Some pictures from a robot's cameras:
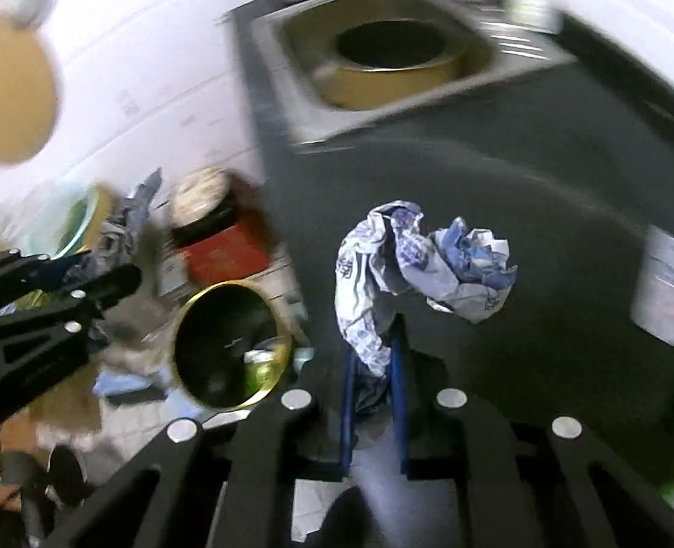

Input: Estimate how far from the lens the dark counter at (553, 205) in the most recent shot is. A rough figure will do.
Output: around 12 inches
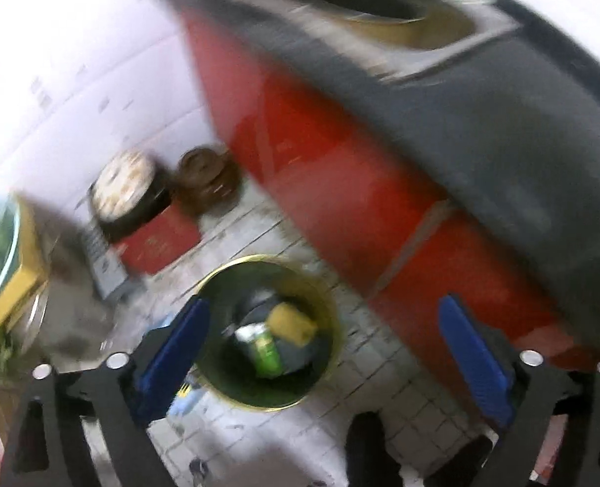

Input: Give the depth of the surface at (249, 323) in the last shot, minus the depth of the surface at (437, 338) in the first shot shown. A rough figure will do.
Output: 15 inches
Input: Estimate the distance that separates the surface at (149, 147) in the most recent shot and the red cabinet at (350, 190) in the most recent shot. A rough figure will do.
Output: around 30 inches
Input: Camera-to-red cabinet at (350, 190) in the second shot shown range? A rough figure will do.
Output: around 18 inches
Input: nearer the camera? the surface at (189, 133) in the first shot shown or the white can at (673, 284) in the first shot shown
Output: the white can at (673, 284) in the first shot shown
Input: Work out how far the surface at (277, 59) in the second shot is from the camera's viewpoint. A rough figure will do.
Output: around 12 inches
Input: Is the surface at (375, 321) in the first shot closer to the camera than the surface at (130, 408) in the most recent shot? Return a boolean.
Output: false
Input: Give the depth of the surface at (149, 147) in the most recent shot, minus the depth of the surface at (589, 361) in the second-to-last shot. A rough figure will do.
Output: 26 inches
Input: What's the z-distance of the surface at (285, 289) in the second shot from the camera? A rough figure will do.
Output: around 24 inches
